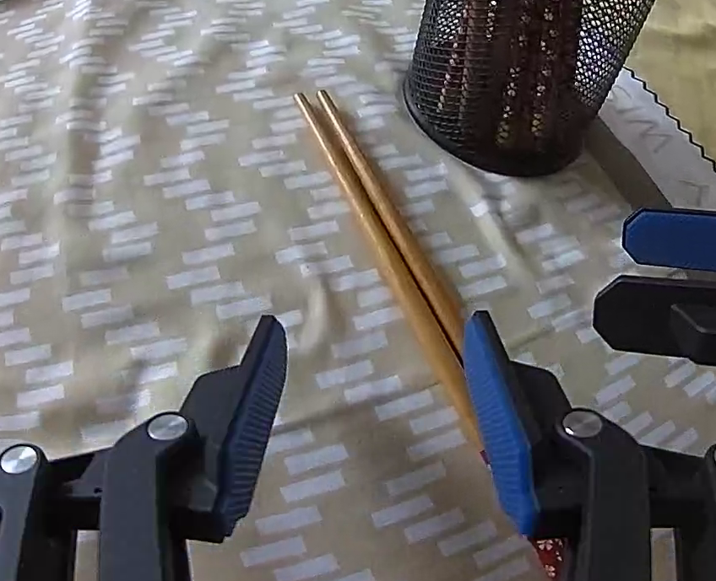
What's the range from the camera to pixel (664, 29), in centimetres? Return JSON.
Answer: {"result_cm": 26.9}
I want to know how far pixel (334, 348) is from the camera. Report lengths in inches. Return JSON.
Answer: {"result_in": 5.9}
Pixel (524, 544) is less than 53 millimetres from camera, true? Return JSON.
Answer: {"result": false}
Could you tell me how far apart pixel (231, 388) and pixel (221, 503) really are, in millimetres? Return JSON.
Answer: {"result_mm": 27}
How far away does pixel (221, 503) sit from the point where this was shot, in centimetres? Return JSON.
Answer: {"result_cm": 7.2}
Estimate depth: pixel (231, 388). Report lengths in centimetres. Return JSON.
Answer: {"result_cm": 9.5}
